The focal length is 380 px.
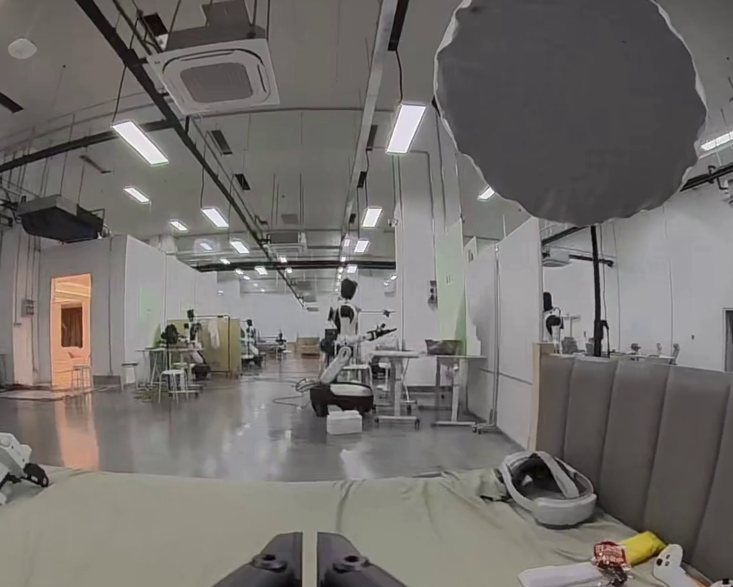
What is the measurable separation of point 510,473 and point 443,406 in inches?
153.35

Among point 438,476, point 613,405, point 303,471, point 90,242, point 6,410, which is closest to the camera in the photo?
point 613,405

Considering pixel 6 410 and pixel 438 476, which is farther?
pixel 6 410

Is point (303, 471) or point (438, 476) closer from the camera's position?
point (438, 476)

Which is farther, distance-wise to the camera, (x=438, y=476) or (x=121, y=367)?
(x=121, y=367)

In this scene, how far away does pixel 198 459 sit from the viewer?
2.553 meters

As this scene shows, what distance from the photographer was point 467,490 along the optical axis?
0.879m

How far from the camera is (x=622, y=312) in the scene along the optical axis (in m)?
7.306

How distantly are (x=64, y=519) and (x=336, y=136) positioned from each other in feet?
22.691

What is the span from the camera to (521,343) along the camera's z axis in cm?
295.1

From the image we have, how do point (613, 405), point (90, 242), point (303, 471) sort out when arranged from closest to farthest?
1. point (613, 405)
2. point (303, 471)
3. point (90, 242)

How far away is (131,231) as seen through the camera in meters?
6.778

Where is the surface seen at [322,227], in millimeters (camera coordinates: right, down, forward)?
(-887, -1405, 8043)

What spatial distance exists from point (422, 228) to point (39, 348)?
7407mm

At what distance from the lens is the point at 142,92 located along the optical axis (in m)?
4.023

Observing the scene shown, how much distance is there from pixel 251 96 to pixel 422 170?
370.4 centimetres

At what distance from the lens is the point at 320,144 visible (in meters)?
6.775

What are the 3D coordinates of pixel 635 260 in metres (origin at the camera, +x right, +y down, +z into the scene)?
(5.658, -0.997, 6.930)

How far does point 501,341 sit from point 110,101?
18.392 feet

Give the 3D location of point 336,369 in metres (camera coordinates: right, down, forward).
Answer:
(-0.330, 0.854, 4.260)

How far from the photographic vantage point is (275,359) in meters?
6.743

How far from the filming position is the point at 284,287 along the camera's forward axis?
24.820 ft

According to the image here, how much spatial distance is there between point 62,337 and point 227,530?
752.2 centimetres
